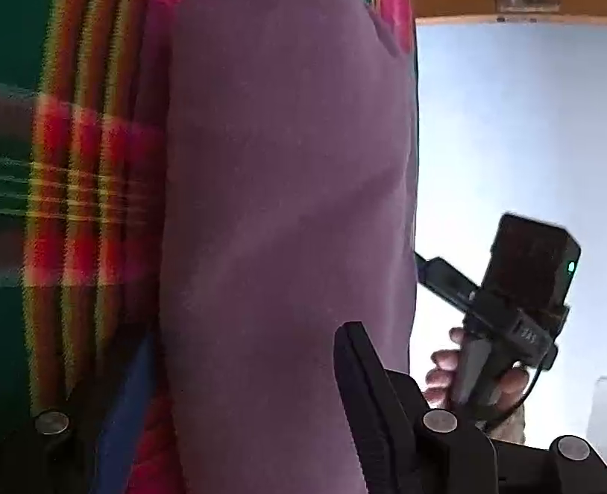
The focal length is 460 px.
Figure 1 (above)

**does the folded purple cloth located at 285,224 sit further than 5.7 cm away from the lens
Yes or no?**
Yes

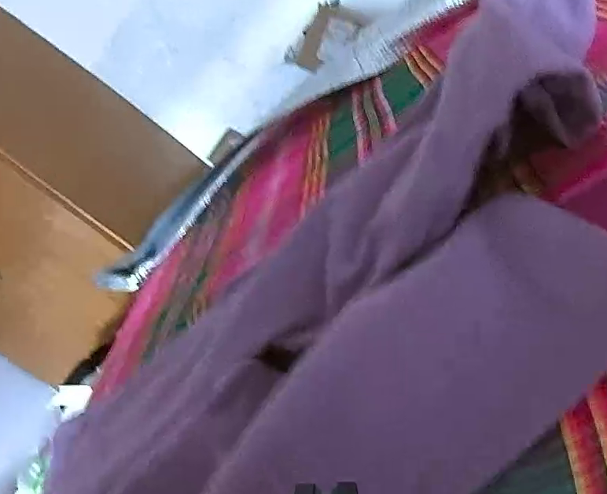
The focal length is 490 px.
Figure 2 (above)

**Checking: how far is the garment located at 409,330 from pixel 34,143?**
About 127.9 cm

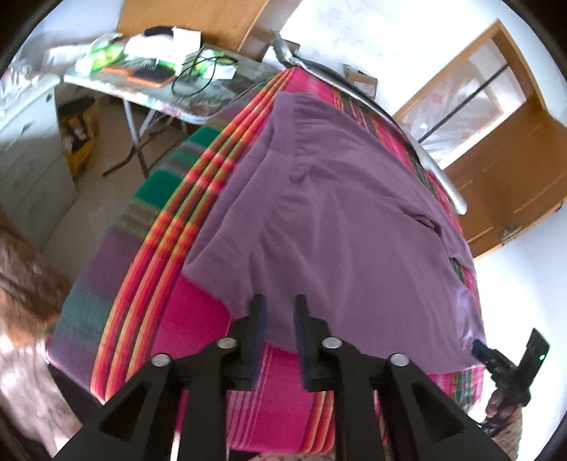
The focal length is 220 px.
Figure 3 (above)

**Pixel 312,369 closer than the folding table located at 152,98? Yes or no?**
Yes

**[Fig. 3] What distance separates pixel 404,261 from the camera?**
About 23.6 cm

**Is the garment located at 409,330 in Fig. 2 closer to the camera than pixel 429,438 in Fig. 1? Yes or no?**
No

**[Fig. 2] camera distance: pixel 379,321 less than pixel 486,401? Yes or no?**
No

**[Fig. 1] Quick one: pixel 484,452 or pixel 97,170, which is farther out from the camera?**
Pixel 97,170

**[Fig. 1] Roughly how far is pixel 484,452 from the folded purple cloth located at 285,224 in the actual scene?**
About 8.4 cm

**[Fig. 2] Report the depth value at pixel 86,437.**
About 36.1 cm

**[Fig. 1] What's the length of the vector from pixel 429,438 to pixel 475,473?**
About 1.3 cm

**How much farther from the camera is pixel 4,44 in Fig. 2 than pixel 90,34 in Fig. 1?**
114.2 cm

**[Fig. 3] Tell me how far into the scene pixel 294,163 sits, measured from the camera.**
About 20.3 cm

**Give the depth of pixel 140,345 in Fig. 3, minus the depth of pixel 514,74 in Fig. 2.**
-6.5 cm

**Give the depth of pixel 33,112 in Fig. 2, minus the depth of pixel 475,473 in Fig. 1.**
112.0 cm

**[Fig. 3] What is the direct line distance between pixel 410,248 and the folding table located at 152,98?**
About 55.6 cm

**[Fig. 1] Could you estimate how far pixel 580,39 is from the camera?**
About 119.0 cm

